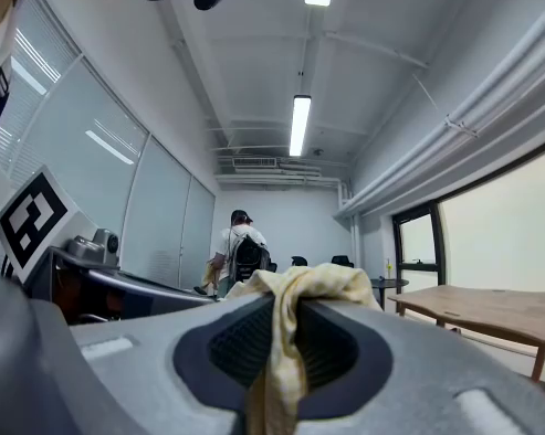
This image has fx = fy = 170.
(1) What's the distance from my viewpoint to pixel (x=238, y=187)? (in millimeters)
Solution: around 4223 mm
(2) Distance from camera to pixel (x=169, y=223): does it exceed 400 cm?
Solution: no
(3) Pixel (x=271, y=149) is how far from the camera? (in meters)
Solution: around 3.759 m
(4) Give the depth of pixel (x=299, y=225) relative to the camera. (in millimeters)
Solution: around 3923 mm
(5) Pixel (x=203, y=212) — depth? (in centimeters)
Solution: around 342.6 cm
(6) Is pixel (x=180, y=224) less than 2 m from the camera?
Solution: no
